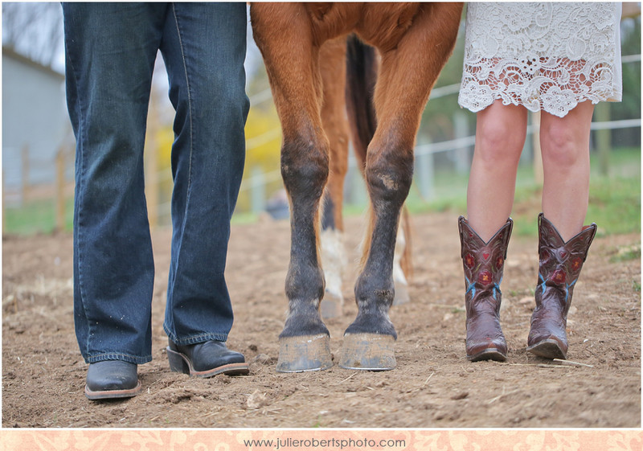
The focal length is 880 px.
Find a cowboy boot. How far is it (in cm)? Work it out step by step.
Position in the image: (555, 287)
Opposite edges: (544, 356), (555, 227)
Apparent span = √((555 − 544)² + (356 − 227)²) = 129 px
Physical span ≈ 28.5 cm
Depth = focal length × physical span / apparent span = 880 × 28.5 / 129 = 194.4 cm
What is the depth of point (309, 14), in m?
1.940
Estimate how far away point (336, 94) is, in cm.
276.6
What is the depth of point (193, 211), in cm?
194.5
